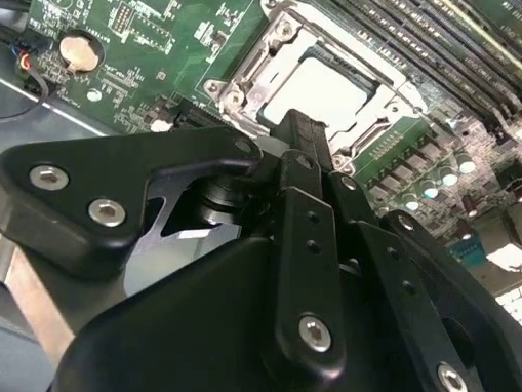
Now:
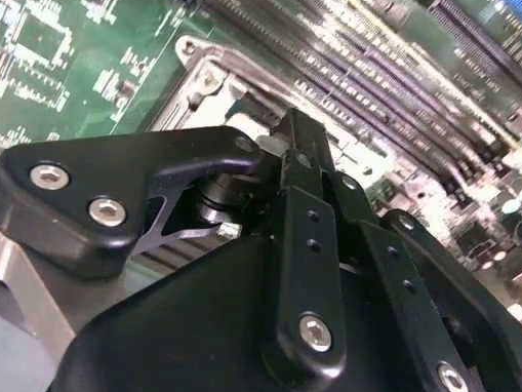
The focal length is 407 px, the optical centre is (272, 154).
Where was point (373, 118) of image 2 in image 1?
[425, 64]
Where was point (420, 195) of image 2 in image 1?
[465, 133]
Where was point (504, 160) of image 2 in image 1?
out of view
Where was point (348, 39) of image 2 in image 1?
out of view
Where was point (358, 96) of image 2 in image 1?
[412, 44]
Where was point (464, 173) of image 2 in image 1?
[505, 115]
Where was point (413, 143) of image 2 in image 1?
[460, 86]
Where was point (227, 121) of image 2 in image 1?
[299, 64]
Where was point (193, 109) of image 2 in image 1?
[272, 54]
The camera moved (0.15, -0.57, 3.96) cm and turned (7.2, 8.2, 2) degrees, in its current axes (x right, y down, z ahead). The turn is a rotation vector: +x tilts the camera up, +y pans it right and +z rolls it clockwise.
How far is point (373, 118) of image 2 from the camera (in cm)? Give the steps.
Match in image 1: (425, 64)
Lens distortion: small
With the camera's turn undone = (425, 64) rotated by (-7.2, -8.2, -2) degrees = (357, 115)
Disparity in x = 357 - 373 = -16 px
Pixels from centre = 357 - 272 = 85 px
Depth = (focal length * move right - pixels from centre * move ahead) / disparity = (407 * 0.15 - 85 * 3.96) / (-16) = (61.05 - 336.6) / (-16) = -275.55 / (-16) = 17.2 cm
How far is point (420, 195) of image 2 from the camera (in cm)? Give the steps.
Match in image 1: (465, 133)
Lens distortion: small
With the camera's turn undone = (465, 133) rotated by (-7.2, -8.2, -2) degrees = (398, 179)
Disparity in x = 398 - 420 = -22 px
Pixels from centre = 398 - 272 = 126 px
Depth = (focal length * move right - pixels from centre * move ahead) / disparity = (407 * 0.15 - 126 * 3.96) / (-22) = (61.05 - 498.96) / (-22) = -437.91 / (-22) = 19.9 cm
